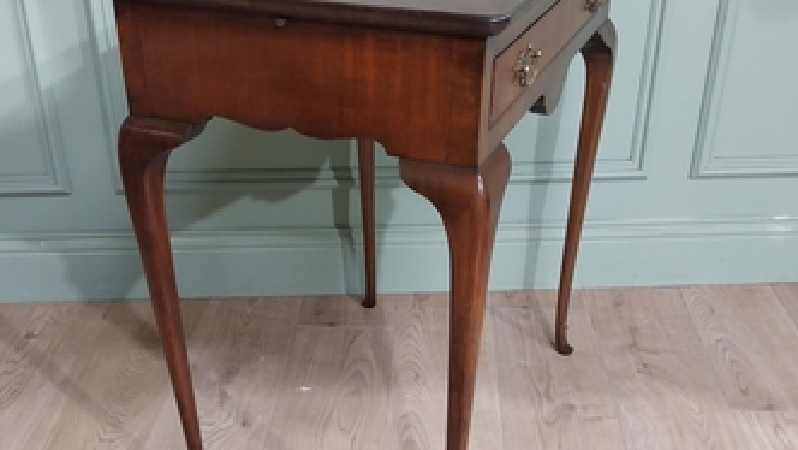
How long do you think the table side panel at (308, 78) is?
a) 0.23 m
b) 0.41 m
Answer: b
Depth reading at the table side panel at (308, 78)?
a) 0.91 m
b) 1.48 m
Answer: b
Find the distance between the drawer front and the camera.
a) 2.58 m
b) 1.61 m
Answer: b
